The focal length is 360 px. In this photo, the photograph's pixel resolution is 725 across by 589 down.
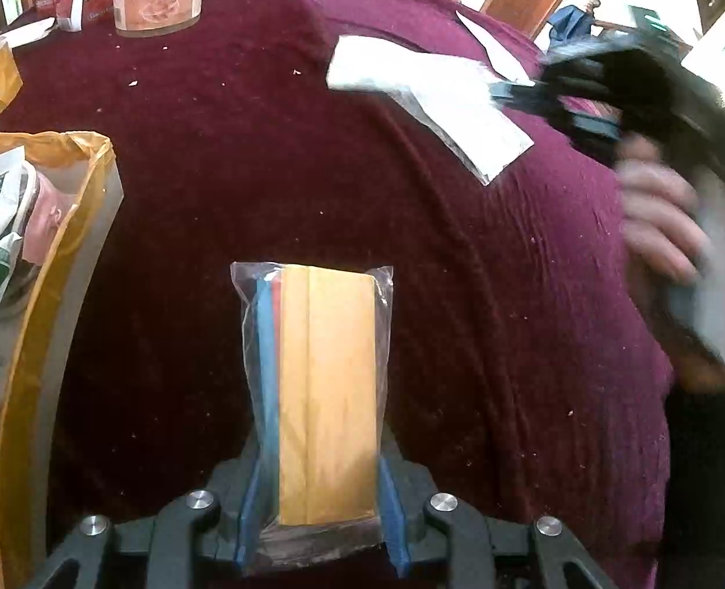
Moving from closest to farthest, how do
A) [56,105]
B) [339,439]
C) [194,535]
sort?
[194,535], [339,439], [56,105]

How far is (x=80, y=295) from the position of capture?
108 millimetres

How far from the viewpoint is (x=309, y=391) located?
9.2cm

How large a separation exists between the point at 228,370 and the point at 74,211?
0.082 metres

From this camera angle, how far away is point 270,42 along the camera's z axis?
23.7 centimetres

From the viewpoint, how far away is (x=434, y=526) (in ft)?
0.224

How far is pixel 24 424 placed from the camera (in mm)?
64

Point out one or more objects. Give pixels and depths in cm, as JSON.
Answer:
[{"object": "maroon tablecloth", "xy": [219, 170], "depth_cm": 16.1}, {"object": "yellow bag", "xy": [51, 310], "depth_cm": 8.3}, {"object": "mask bag", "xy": [430, 88], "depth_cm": 25.5}]

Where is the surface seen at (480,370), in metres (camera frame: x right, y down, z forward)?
(0.056, 0.034, 0.159)

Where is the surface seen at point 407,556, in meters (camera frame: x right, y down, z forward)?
(0.011, 0.053, 0.059)

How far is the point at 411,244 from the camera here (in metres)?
0.177

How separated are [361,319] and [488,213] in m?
0.146

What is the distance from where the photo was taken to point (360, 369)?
0.101m

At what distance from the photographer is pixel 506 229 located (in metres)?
0.212

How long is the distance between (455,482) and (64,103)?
1.039 ft

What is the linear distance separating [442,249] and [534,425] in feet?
0.334

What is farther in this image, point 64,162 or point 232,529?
point 64,162

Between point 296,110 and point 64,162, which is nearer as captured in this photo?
point 64,162
